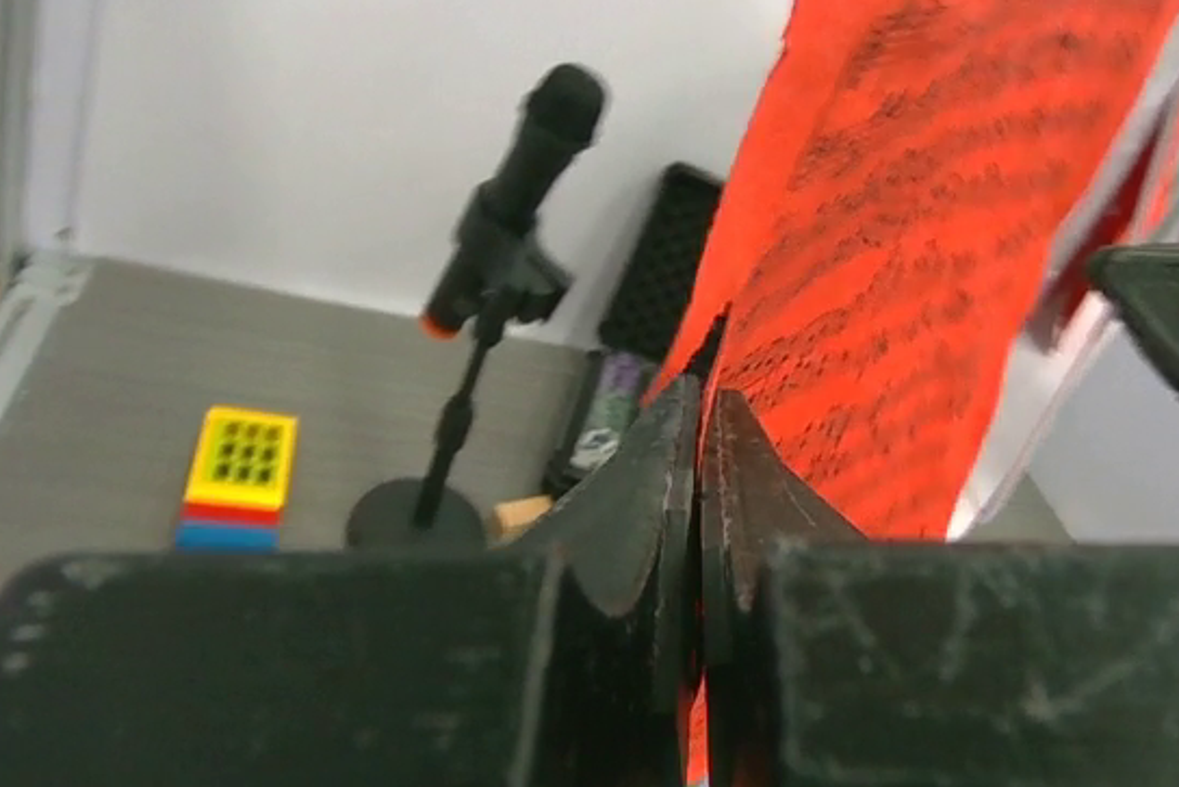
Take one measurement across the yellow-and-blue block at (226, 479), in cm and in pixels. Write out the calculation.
Actual span ≈ 6.9 cm
Endpoints: (190, 473), (288, 491)
Span in the image = √((288 − 190)² + (491 − 473)²) = 100 px
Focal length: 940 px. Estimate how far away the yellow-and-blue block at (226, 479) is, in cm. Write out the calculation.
Distance from the camera = focal length × actual span / span in the image = 940 × 6.9 / 100 = 64.9 cm
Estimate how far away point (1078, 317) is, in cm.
39.1
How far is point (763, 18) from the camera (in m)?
0.92
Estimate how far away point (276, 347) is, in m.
0.87
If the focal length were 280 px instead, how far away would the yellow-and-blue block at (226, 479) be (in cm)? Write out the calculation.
Distance from the camera = focal length × actual span / span in the image = 280 × 6.9 / 100 = 19.3 cm
